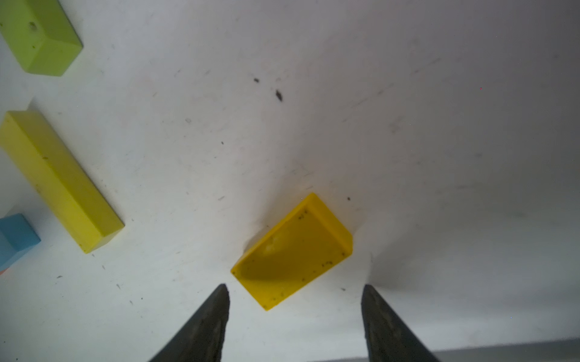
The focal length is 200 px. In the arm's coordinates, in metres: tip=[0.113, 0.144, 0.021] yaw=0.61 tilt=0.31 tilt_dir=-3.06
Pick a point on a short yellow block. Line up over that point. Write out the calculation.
Short yellow block: pixel (294, 251)
Going straight down, the gripper lands at: (293, 291)
Error right in the image ≈ 0.000 m
Error up in the image ≈ 0.021 m
Image right, in the arm's axes = (cos(yaw), sin(yaw)) = (cos(0.61), sin(0.61)) = (0.820, 0.573)
Image up, in the arm's axes = (-sin(yaw), cos(yaw)) = (-0.573, 0.820)
Move = error right × image right + error up × image up = 0.000 × (0.820, 0.573) + 0.021 × (-0.573, 0.820) = (-0.012, 0.017) m
Goal = tip + move = (0.113, 0.144) + (-0.012, 0.017) = (0.101, 0.161) m
Length of the move = √((-0.012)² + 0.017²) = 0.021 m
Lined up before moving (within 0.02 m)? 0.021 ≥ 0.02, so no
